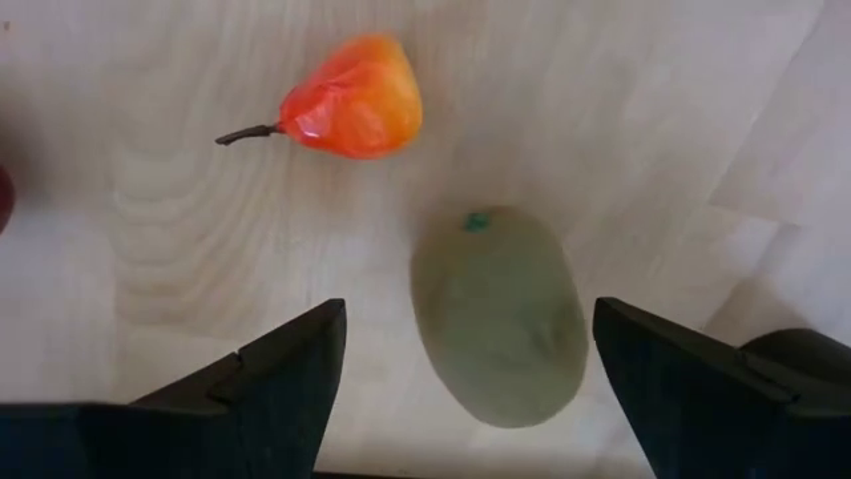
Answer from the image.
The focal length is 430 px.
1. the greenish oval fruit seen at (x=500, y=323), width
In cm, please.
4.8 centimeters
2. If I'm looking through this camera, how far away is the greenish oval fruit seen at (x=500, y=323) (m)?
0.117 meters
